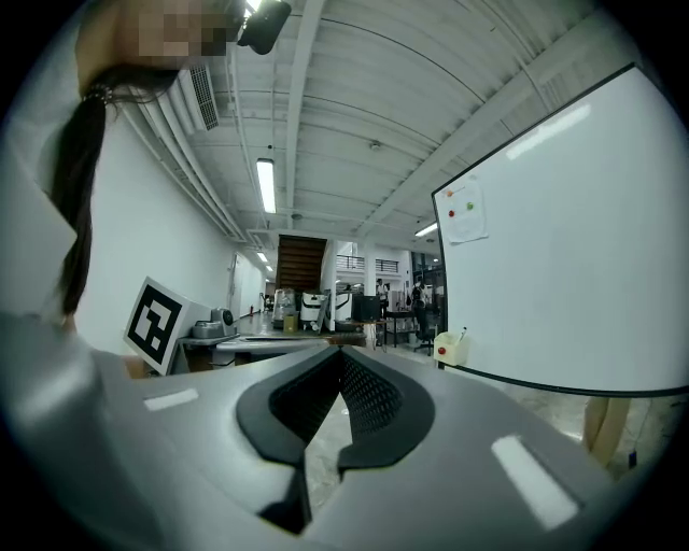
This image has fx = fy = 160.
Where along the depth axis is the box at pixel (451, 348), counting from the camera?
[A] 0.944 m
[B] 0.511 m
B
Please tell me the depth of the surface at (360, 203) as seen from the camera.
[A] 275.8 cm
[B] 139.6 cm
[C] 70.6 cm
A
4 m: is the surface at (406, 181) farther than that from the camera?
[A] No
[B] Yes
A
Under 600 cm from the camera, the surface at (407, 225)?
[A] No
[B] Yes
B
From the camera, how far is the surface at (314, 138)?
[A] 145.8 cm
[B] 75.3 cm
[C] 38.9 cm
A
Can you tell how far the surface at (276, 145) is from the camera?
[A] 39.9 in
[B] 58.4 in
B
